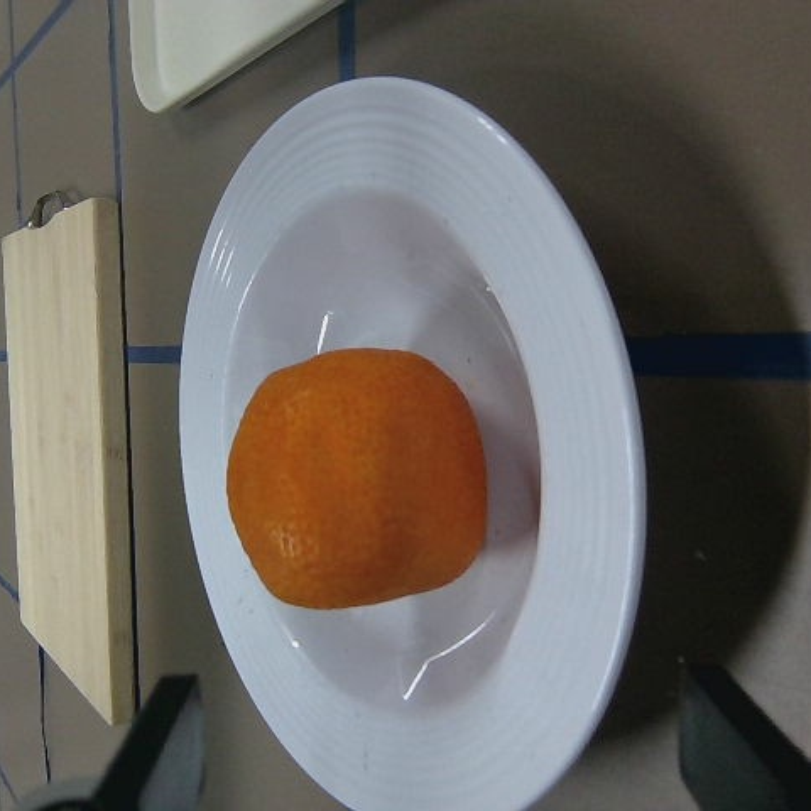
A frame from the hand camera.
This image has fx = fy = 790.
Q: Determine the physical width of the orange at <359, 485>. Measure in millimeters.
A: 70 millimeters, roughly.
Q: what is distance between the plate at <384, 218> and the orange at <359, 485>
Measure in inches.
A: Looks like 3.5 inches.
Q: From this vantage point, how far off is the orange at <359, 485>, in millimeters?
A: 189 millimeters, roughly.
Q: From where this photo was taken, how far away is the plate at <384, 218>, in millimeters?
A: I'd say 234 millimeters.
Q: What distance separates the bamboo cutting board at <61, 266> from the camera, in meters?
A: 0.520 meters, roughly.
